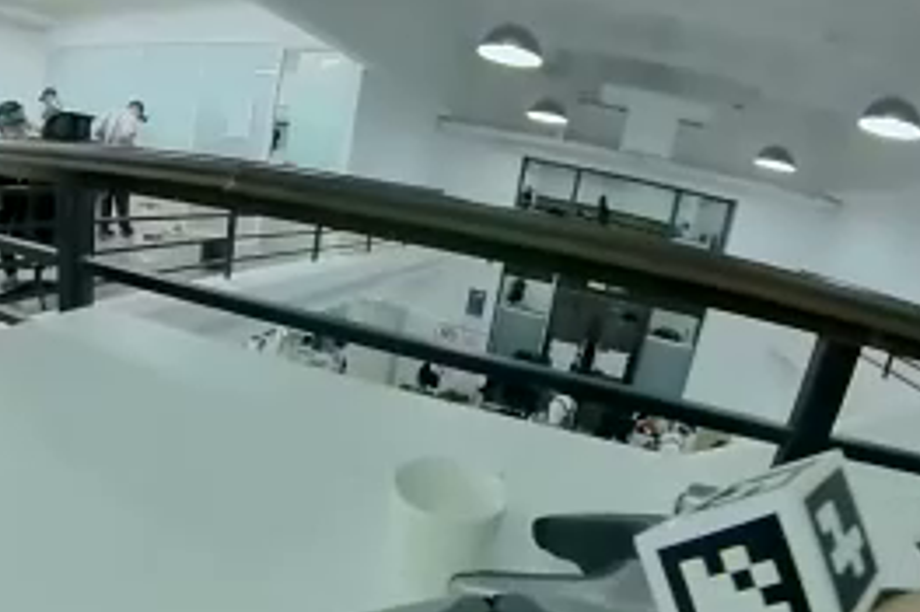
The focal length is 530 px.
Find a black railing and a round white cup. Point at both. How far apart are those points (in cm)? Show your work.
Black railing: at (659, 274), depth ≈ 70.2 cm
Round white cup: at (449, 501), depth ≈ 38.6 cm
Difference in the image plane ≈ 33.9 cm
Depth difference = 70.2 − 38.6 = 31.6 cm
Distance = √(difference in the image plane² + depth difference²) = √(33.9² + 31.6²) = 46.3 cm
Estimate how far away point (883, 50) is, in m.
4.040
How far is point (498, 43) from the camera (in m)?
3.815
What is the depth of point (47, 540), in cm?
30.3
